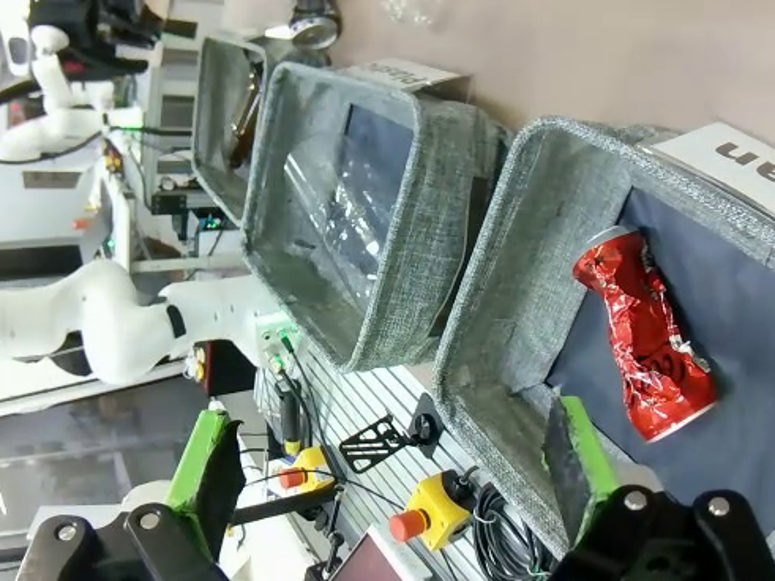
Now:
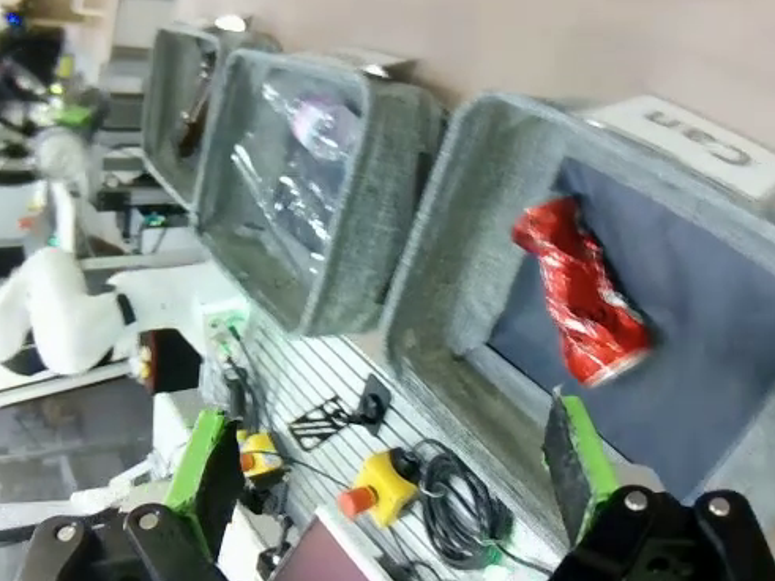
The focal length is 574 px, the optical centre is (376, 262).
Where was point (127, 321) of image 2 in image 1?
[177, 333]
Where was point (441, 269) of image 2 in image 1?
[497, 304]
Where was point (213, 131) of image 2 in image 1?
[261, 146]
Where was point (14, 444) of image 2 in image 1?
[70, 439]
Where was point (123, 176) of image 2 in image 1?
[179, 178]
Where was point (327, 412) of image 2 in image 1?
[380, 433]
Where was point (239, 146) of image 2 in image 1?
[290, 159]
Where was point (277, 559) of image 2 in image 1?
[326, 574]
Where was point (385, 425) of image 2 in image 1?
[439, 447]
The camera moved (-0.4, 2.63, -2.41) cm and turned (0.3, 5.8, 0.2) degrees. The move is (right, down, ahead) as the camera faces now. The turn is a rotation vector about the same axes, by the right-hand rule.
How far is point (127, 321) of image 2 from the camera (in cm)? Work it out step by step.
Match in image 1: (177, 333)
Lens distortion: too large to triangulate
Depth ~ 97.5 cm
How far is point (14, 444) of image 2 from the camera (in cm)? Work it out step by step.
Match in image 1: (70, 439)
Lens distortion: too large to triangulate
Depth ~ 315.8 cm
